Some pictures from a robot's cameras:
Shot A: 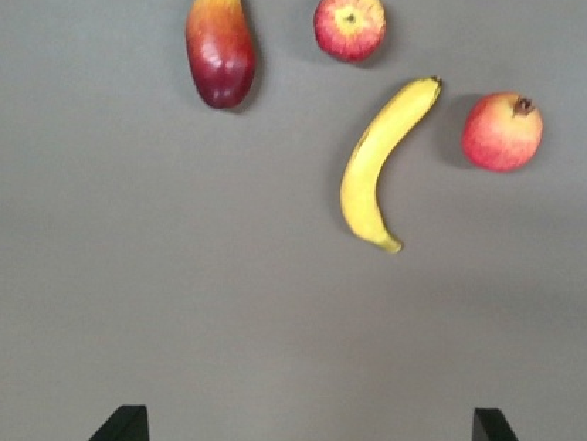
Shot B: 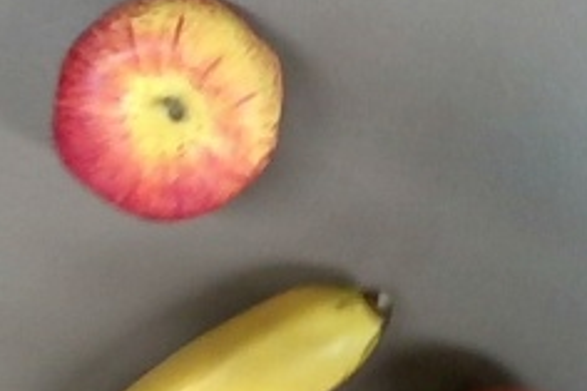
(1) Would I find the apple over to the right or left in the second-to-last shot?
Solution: right
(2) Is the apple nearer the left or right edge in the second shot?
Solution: left
